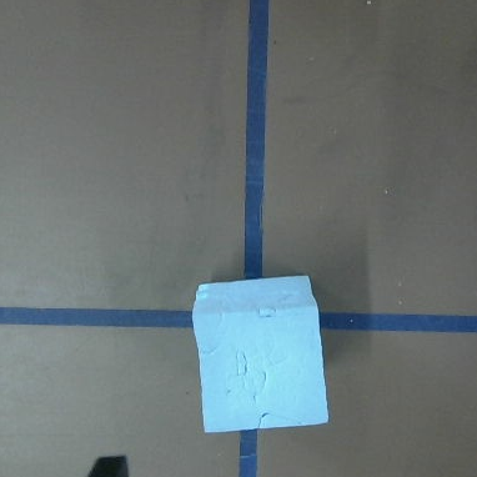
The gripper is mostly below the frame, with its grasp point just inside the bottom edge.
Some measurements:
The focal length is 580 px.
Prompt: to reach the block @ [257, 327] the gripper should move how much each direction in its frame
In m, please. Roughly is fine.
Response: Go 0.01 m to the left, 0.01 m up and 0.11 m forward.

